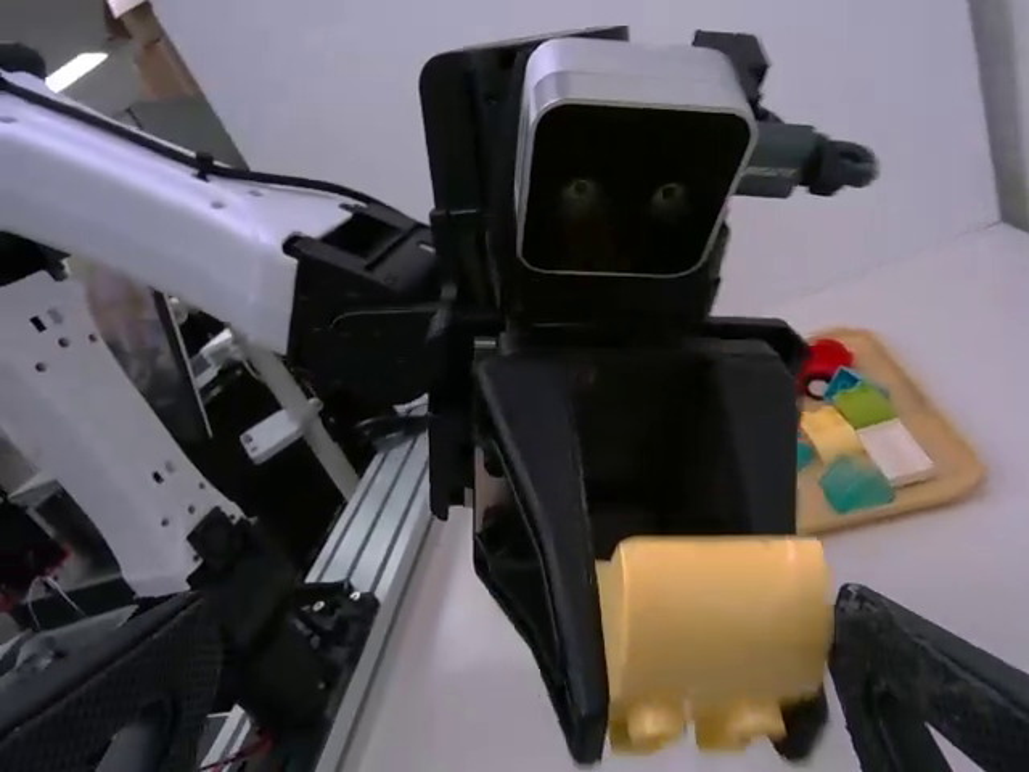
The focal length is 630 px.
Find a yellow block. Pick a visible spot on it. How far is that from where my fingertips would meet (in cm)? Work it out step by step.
Where the fingertips would meet: pixel (521, 624), depth ≈ 9.5 cm
Yellow block: pixel (716, 636), depth ≈ 9.0 cm
Forward = object depth - fingertip depth = 9.0 - 9.5 = -0.5 cm
Right of the fingertips ≈ 2.8 cm
Down from the fingertips ≈ 0.0 cm
Straight-line distance = sqrt(forward^2 + right^2 + down^2) = sqrt((-0.5)^2 + 2.8^2 + 0.0^2) = 2.8 cm
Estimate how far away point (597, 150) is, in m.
0.118
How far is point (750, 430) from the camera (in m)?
0.137
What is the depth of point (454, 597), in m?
0.574
